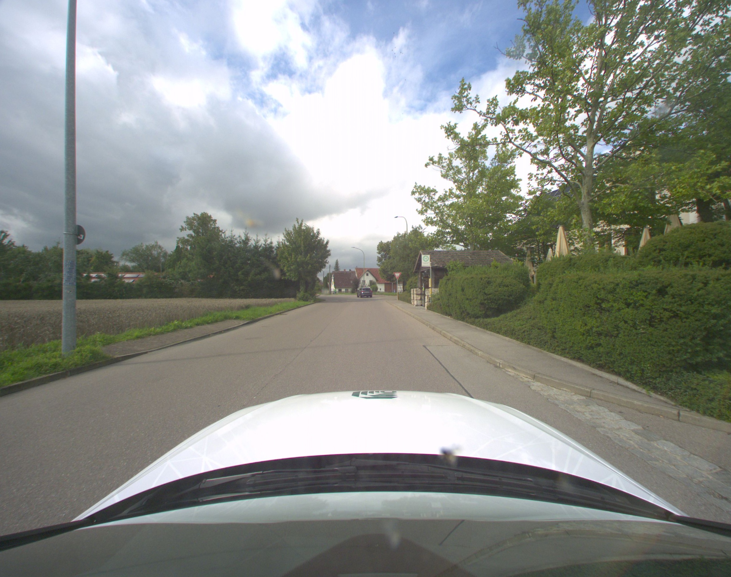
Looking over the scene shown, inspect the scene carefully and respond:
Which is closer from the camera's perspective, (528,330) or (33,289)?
(528,330)

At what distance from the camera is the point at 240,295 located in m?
34.1

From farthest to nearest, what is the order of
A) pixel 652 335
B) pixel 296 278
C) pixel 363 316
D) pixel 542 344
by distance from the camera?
pixel 296 278, pixel 363 316, pixel 542 344, pixel 652 335

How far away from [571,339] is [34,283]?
4978 cm

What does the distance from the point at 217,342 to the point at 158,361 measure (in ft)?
6.62

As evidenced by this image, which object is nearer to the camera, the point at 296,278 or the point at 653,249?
the point at 653,249

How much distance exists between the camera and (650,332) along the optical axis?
340 cm

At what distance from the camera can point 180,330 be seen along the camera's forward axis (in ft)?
31.7

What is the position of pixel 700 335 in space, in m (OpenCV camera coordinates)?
(4.05, 0.60, 3.36)

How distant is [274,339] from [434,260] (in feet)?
37.4

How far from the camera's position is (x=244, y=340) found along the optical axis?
8.43m

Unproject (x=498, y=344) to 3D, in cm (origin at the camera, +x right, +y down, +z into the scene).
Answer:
(306, 135, 653)

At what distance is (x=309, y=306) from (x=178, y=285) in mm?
19843

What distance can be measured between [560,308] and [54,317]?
44.5 ft

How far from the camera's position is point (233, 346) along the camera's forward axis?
753 cm

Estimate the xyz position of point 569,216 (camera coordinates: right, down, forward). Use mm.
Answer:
(8753, -3051, 12060)

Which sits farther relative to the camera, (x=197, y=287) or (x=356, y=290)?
(x=356, y=290)

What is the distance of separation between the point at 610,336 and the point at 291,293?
1351 inches

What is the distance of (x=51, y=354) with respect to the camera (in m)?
5.53

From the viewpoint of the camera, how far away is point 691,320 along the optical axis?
125 inches

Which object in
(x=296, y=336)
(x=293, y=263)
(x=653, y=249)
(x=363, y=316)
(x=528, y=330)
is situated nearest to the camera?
(x=653, y=249)

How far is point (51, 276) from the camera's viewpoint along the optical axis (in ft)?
109

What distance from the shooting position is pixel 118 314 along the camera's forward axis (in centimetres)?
894
